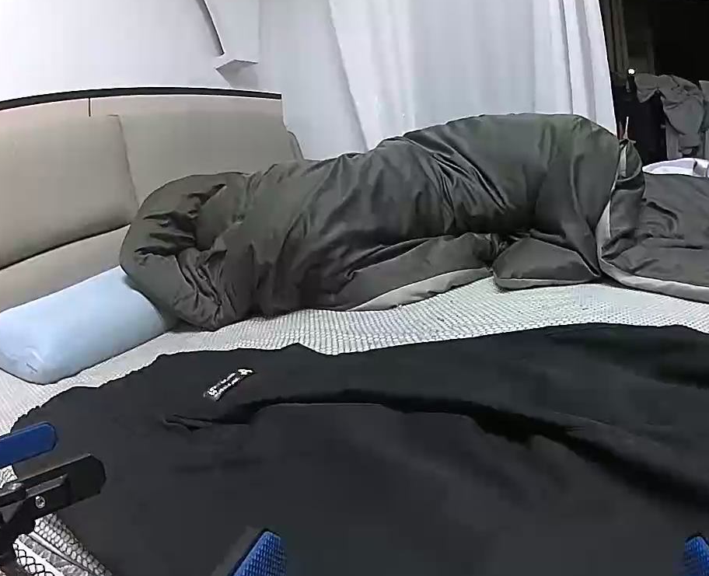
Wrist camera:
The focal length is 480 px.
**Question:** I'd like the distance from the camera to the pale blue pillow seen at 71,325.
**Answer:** 81.2 centimeters

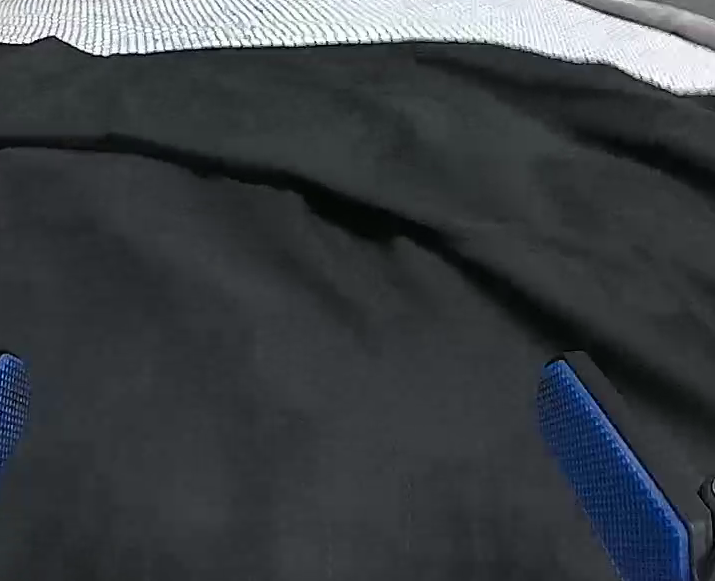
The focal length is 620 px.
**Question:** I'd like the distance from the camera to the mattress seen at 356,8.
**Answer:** 55.9 centimeters

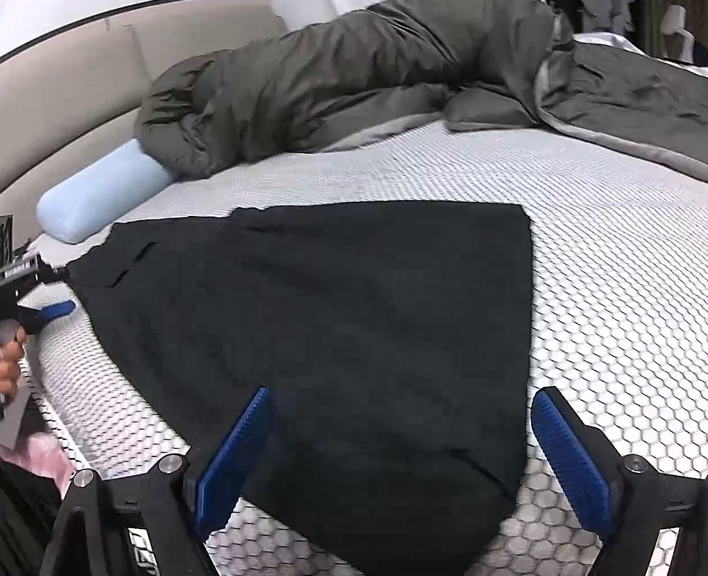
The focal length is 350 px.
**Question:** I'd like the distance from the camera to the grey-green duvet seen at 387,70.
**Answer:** 61.5 centimeters

